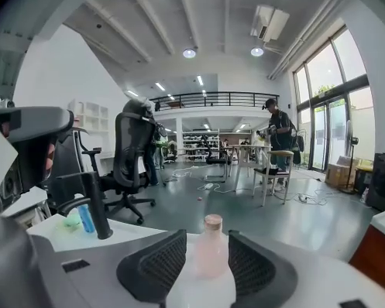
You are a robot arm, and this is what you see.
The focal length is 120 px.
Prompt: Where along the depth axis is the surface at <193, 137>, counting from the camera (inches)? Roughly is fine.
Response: 248 in.

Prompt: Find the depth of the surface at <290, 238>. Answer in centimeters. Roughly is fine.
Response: 58 cm.

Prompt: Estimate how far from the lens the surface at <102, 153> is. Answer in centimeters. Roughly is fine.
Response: 253 cm.

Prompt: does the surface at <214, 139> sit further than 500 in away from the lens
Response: No.

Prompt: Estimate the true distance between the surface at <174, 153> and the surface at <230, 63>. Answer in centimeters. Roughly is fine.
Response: 568 cm.

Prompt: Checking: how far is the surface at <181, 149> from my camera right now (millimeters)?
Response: 6196 mm.

